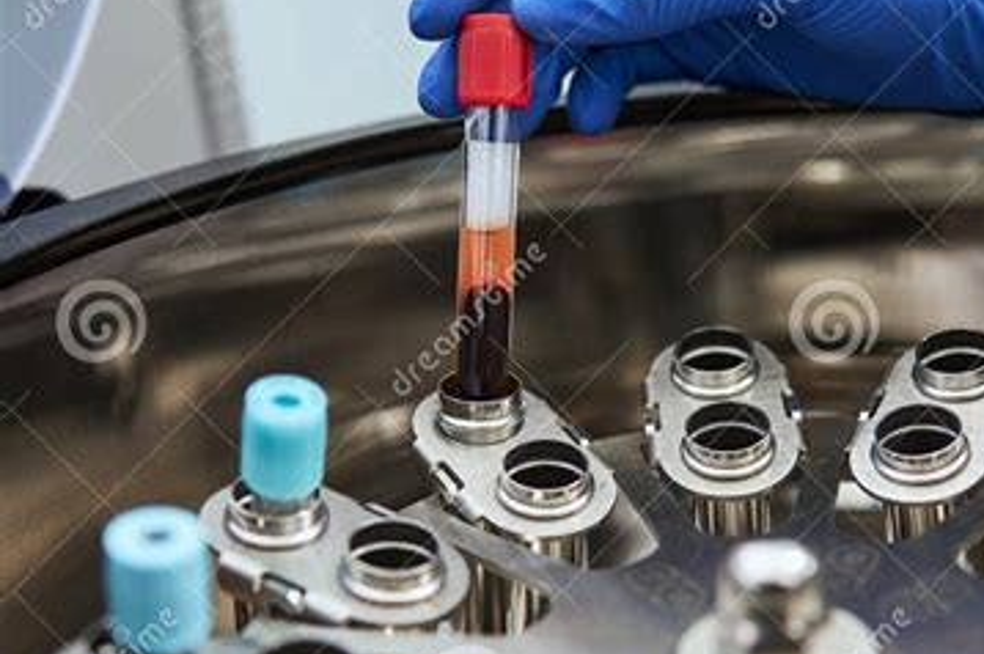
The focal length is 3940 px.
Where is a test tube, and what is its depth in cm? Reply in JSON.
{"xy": [487, 196], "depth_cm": 91.4}
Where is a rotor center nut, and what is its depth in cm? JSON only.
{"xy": [768, 605], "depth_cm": 81.2}
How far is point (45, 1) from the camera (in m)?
1.036
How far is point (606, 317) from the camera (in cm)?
96.9
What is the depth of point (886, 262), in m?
0.969
